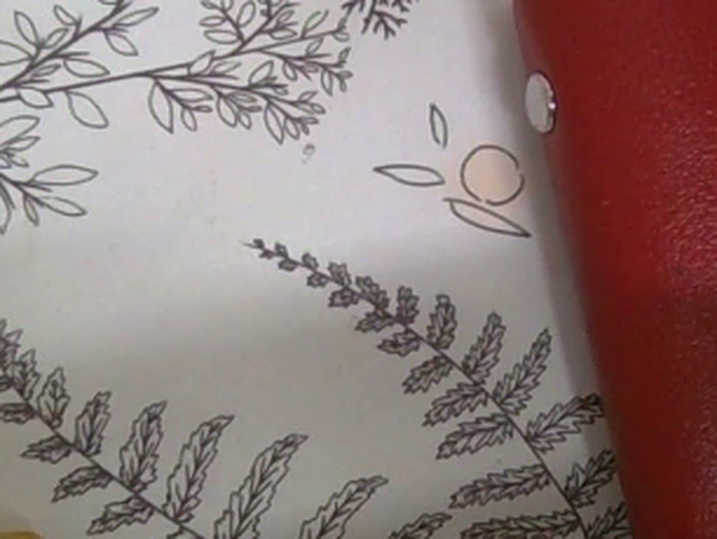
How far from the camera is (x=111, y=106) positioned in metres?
0.103

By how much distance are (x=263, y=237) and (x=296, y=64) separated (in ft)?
0.067

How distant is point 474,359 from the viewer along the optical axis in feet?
0.340

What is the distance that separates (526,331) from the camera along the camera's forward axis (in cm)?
10.4

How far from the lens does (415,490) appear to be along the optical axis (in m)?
0.102

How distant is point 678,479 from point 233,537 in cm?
4.6

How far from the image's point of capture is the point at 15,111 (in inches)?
4.01

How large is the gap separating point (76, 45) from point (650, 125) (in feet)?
0.207

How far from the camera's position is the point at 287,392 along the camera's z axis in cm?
10.2

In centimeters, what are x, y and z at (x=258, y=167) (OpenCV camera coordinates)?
(-1.1, -1.2, 10.4)

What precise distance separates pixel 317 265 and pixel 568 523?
4.0 centimetres

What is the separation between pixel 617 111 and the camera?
0.091 meters

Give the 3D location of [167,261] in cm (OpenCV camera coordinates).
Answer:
(-2.0, -0.1, 10.2)

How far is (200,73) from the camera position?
10.4cm

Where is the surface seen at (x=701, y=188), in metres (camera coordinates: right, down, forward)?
(0.035, -0.008, 0.090)

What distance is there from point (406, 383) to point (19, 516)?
0.137 ft

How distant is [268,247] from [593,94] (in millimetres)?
39

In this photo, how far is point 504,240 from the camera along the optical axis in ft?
0.345
